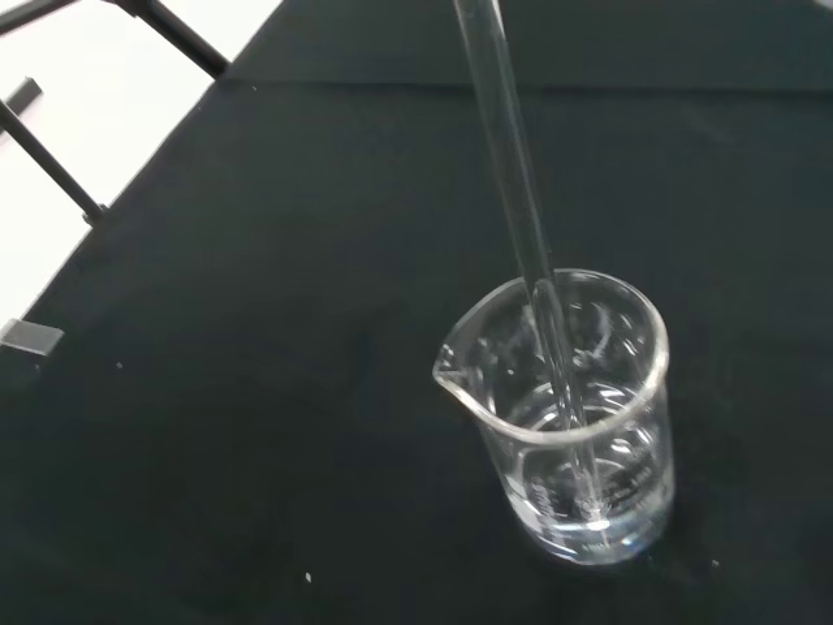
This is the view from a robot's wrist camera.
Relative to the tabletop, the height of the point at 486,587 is 0.0cm.
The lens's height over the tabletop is 29.9cm.
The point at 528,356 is 6.1cm above the tabletop.
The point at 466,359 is 8.6cm above the tabletop.
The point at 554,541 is 1.8cm above the tabletop.
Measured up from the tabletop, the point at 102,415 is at 0.0cm.
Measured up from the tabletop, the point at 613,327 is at 7.6cm.
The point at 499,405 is 5.5cm above the tabletop.
